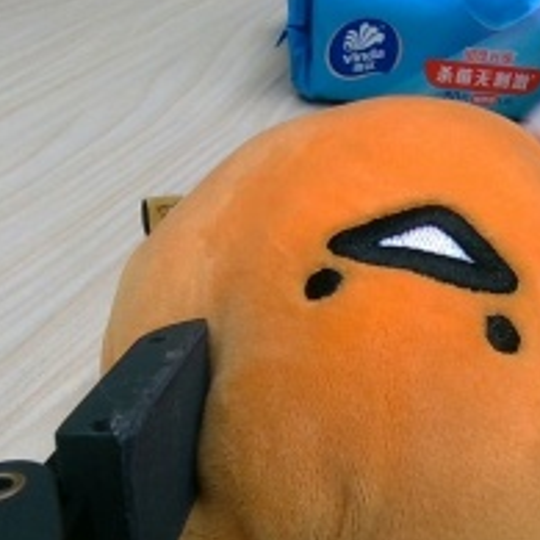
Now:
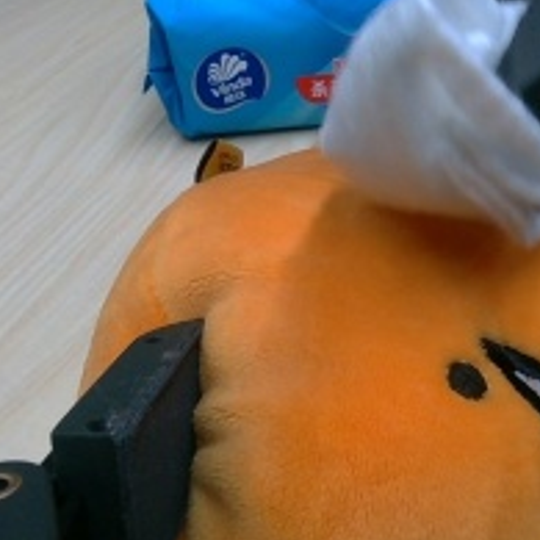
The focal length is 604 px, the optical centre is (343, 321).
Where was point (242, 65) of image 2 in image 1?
[379, 37]
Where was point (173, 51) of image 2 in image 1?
[315, 11]
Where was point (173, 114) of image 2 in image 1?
[297, 73]
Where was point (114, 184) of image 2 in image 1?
[234, 128]
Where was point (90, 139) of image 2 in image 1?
[207, 84]
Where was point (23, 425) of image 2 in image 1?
hidden
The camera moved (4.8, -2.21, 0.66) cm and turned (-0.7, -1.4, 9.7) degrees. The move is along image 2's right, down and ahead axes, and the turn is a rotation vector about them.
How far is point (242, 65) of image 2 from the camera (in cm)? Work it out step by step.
Match in image 1: (379, 37)
Lens distortion: small
Without the rotation = (379, 37) rotated by (0.7, 1.4, -9.7) degrees = (345, 24)
Disparity in x = 345 - 242 = 103 px
Pixels from centre = 345 - 343 = 2 px
Depth = (focal length * move right - pixels from centre * move ahead) / disparity = (604 * 4.8 - 2 * 0.66) / 103 = (2899.2 - 1.32) / 103 = 2897.88 / 103 = 28.1 cm
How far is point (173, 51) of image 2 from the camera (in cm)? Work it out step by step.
Match in image 1: (315, 11)
Lens distortion: small
Without the rotation = (315, 11) rotated by (0.7, 1.4, -9.7) degrees = (277, 10)
Disparity in x = 277 - 173 = 104 px
Pixels from centre = 277 - 343 = -66 px
Depth = (focal length * move right - pixels from centre * move ahead) / disparity = (604 * 4.8 - (-66) * 0.66) / 104 = (2899.2 - (-43.56)) / 104 = 2942.76 / 104 = 28.3 cm
